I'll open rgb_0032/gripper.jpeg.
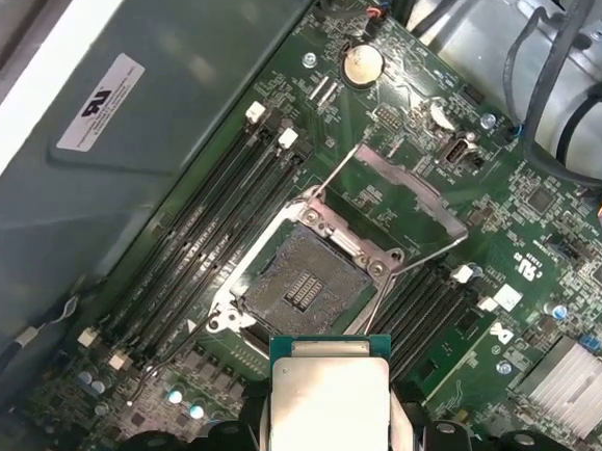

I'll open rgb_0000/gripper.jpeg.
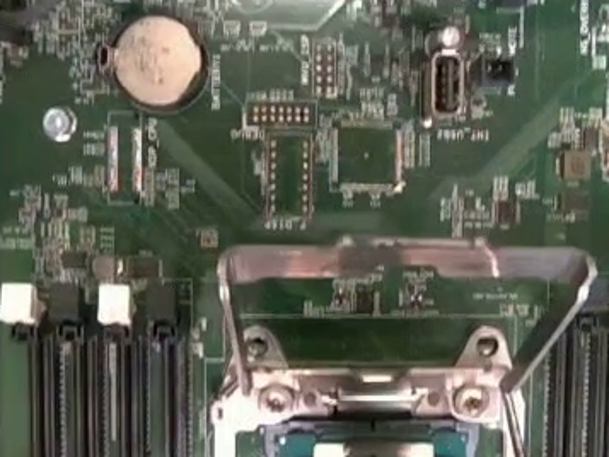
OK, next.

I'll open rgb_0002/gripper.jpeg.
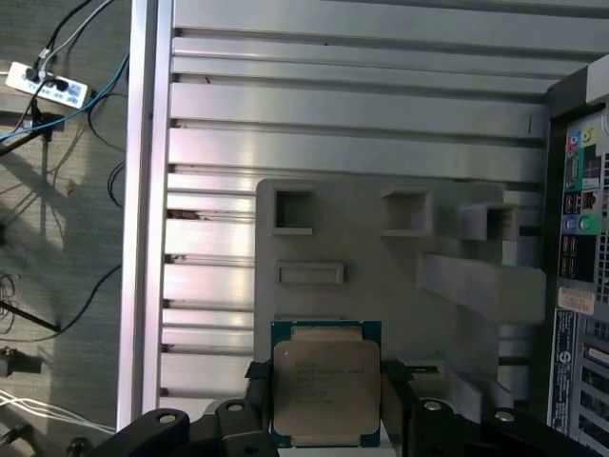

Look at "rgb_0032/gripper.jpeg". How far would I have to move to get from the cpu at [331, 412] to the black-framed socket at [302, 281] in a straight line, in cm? ~9.6 cm
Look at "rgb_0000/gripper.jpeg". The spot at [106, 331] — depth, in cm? Maybe 16.0 cm.
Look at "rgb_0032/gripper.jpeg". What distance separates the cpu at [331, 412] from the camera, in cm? It's about 14.2 cm away.
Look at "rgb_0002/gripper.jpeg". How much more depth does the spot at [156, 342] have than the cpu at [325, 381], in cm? The gap is 18.8 cm.
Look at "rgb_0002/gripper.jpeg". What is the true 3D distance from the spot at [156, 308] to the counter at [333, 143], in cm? ~21.2 cm
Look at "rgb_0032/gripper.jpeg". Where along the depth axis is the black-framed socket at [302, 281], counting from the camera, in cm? The depth is 23.1 cm.
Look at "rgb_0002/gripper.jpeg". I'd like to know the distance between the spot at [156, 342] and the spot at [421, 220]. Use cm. ~24.9 cm
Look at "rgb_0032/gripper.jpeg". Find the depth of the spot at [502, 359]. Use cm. It's about 23.8 cm away.
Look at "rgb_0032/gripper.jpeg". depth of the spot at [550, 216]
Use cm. That's 23.0 cm.
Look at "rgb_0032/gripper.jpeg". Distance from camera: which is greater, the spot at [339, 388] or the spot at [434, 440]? I think the spot at [339, 388].
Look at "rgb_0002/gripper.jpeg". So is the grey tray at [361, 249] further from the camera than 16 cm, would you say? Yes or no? yes
